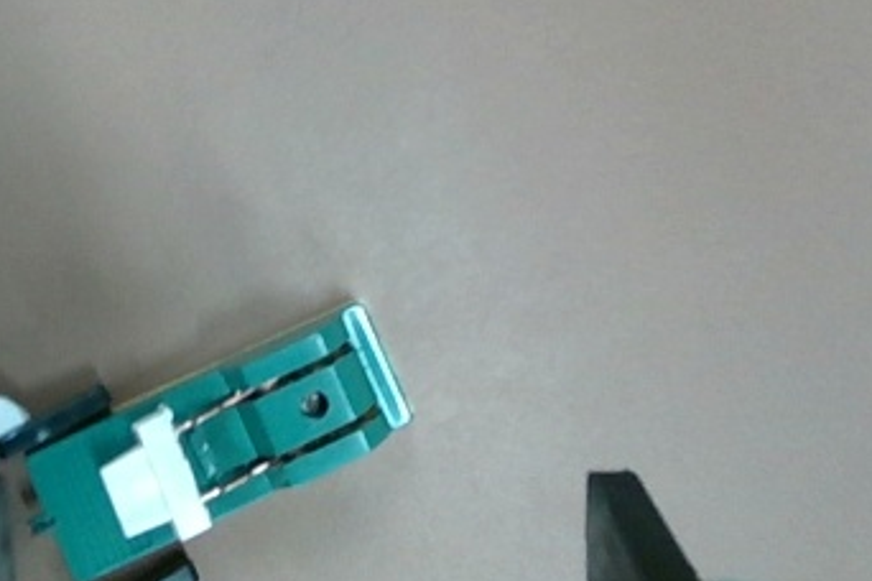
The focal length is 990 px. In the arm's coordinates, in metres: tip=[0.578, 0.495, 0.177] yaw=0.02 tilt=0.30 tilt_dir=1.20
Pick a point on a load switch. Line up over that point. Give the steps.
Load switch: pixel (243, 442)
Where the gripper would land: (271, 421)
Offset right in the image ≈ -0.009 m
Offset up in the image ≈ -0.008 m
Image right, in the arm's axes = (cos(yaw), sin(yaw)) = (cos(0.02), sin(0.02)) = (1.000, 0.020)
Image up, in the arm's axes = (-sin(yaw), cos(yaw)) = (-0.020, 1.000)
Move = offset right × image right + offset up × image up = -0.009 × (1.000, 0.020) + (-0.008) × (-0.020, 1.000) = (-0.009, -0.008) m
Goal = tip + move = (0.578, 0.495) + (-0.009, -0.008) = (0.569, 0.487) m
Length of the move = √((-0.009)² + (-0.008)²) = 0.012 m
Lined up already (within 0.02 m)? 0.012 < 0.02, so yes
